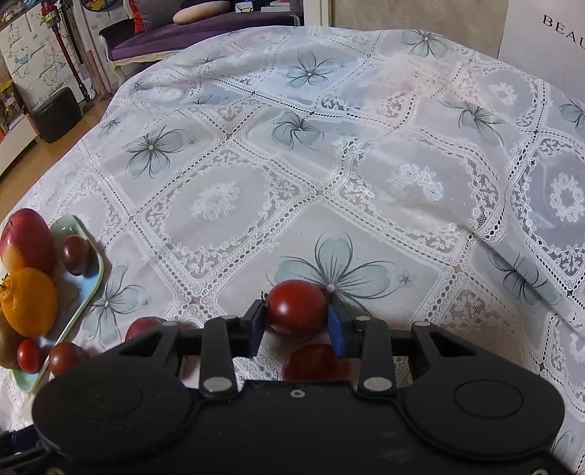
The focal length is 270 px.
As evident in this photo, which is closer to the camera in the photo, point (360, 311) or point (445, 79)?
point (360, 311)

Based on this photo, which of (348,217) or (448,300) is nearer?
(448,300)

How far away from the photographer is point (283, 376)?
0.423 ft

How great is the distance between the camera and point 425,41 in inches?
10.48

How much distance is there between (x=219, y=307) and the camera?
172mm

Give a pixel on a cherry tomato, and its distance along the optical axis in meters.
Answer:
[296, 307], 0.128 meters

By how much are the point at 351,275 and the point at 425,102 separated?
18.5 centimetres

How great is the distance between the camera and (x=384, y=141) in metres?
0.20

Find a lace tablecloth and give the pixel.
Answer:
(329,164)

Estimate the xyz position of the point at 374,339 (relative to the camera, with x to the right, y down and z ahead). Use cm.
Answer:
(2.4, 3.1, 8.0)

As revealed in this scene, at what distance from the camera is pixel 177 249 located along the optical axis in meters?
0.20

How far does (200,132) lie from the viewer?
264 millimetres

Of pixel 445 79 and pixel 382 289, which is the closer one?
pixel 382 289

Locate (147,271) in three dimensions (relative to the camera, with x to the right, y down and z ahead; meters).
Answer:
(-0.122, 0.025, 0.193)

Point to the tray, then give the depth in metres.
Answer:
(88, 285), 0.198 metres

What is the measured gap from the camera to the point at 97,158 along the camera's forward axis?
0.29 meters

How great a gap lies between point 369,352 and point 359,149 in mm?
171

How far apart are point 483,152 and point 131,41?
81.15 inches

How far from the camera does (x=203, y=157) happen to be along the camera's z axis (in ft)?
0.86

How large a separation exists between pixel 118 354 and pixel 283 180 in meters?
0.19
